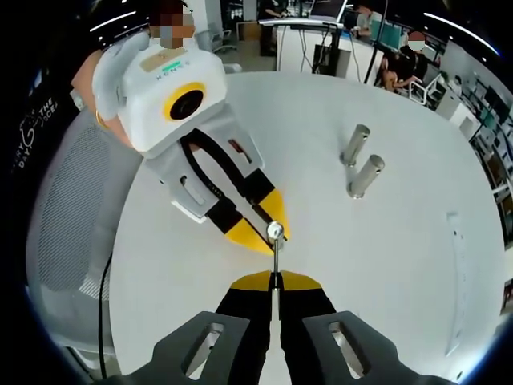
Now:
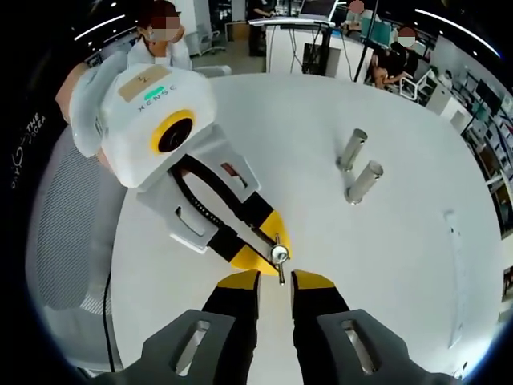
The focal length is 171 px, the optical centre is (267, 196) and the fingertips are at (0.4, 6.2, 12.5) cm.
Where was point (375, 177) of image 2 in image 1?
[377, 170]
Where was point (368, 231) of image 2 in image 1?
[369, 226]
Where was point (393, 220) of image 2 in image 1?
[395, 218]
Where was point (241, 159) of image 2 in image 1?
[247, 136]
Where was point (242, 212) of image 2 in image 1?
[244, 187]
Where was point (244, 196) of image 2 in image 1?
[247, 172]
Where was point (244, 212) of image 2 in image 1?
[245, 188]
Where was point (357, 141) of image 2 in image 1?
[360, 136]
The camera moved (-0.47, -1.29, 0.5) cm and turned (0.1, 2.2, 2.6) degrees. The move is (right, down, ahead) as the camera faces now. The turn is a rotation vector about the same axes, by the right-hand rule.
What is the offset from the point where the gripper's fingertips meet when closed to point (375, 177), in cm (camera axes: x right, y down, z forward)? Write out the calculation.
Match in image 1: (377, 170)
Lens distortion: too large to triangulate
Estimated depth: about 15.2 cm
Right of the camera: about 11.3 cm
Down from the camera: about -2.0 cm
From the fingertips = (right, down, depth) - fingertips = (11.3, -2.0, 15.2) - (0.4, 6.2, 12.5) = (10.9, -8.2, 2.7) cm
Is that point where the fingertips would close? no
